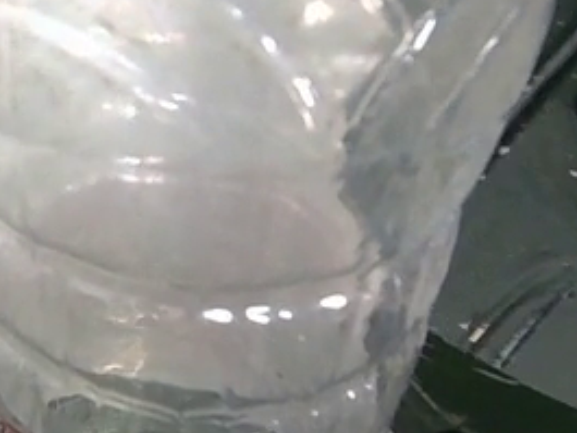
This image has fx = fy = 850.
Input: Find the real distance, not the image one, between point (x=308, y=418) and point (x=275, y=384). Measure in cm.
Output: It comes to 0.5cm.
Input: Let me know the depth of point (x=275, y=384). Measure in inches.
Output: The camera is 2.7in from point (x=275, y=384).
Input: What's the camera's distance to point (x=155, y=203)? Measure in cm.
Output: Close to 6.3cm.
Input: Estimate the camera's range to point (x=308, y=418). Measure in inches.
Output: The depth is 2.8in.
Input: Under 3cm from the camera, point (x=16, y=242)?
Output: No.
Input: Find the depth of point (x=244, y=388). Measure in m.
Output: Maybe 0.067m.
